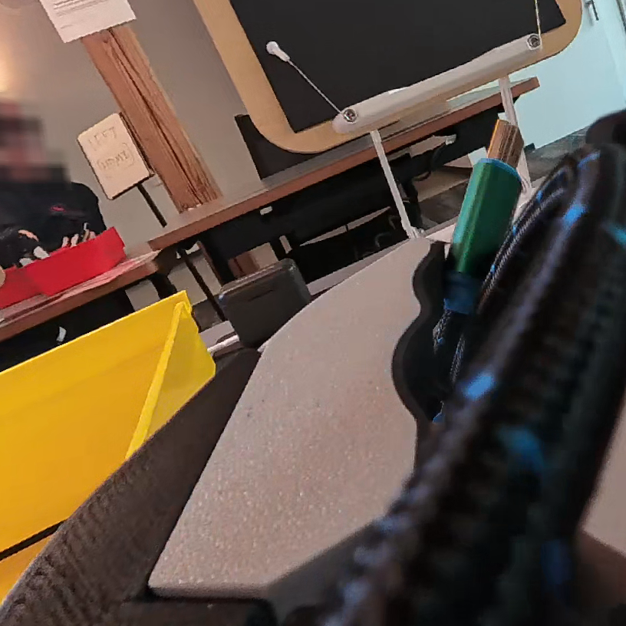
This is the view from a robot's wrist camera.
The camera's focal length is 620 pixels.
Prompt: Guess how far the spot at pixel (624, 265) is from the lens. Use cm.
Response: 6.5 centimetres

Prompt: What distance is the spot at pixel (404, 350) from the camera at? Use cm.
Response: 9.4 centimetres

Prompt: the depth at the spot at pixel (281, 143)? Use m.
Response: 0.573 metres

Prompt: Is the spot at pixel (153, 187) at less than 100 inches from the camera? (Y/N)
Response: N

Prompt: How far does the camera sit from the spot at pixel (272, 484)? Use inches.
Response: 3.1 inches

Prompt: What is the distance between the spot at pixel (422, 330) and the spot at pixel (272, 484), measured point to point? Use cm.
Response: 3.5 centimetres

